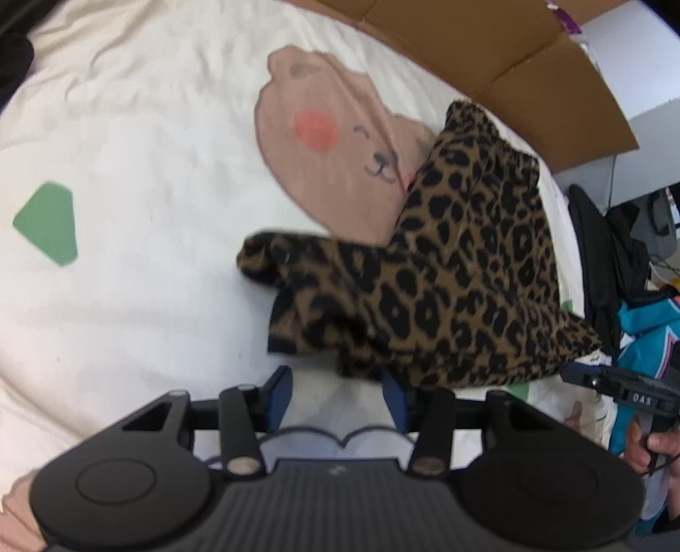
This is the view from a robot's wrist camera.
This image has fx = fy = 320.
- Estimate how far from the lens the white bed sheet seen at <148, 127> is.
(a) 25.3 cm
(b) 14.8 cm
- b
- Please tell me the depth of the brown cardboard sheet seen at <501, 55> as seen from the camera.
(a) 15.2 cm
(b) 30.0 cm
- b
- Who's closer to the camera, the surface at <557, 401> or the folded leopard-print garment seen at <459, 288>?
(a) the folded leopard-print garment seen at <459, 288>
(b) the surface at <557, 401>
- a
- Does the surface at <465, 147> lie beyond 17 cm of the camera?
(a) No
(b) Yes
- b
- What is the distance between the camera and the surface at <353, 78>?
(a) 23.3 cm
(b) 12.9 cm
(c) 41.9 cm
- a
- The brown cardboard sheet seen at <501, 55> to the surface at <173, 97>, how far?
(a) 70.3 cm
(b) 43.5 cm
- b
